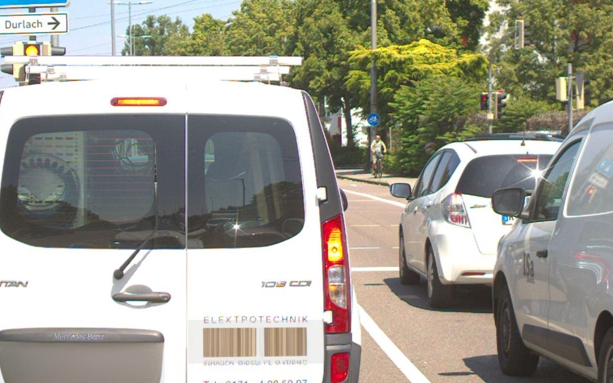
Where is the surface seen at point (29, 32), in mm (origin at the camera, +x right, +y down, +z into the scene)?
(-4460, -2556, 28892)

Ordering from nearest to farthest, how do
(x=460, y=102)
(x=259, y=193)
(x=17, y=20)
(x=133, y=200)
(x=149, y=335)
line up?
1. (x=149, y=335)
2. (x=259, y=193)
3. (x=133, y=200)
4. (x=17, y=20)
5. (x=460, y=102)

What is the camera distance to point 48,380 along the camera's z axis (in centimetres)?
733

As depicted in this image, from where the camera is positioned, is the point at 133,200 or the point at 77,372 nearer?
the point at 77,372

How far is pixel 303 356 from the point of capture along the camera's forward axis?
7.32m

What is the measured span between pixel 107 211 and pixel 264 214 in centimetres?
144

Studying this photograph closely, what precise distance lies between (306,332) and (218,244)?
51 centimetres

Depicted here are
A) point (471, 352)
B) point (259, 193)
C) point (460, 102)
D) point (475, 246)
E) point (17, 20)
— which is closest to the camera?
point (259, 193)

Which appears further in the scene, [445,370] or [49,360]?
[445,370]

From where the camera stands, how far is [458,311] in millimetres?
16148

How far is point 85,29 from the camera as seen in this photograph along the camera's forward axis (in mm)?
28697

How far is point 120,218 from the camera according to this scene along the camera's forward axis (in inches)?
365

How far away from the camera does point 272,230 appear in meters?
7.74

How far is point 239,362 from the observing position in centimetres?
727

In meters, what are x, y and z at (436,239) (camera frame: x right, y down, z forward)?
(1.21, 0.45, 16.84)

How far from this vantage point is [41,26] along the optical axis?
94.8 feet

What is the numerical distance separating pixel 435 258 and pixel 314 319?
958cm

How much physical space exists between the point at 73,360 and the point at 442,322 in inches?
322

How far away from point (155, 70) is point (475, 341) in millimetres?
6741

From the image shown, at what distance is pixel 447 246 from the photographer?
52.6 ft

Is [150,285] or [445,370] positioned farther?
[445,370]

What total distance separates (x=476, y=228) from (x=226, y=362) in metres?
8.77

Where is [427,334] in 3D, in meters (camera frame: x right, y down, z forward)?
(0.96, 1.12, 14.31)
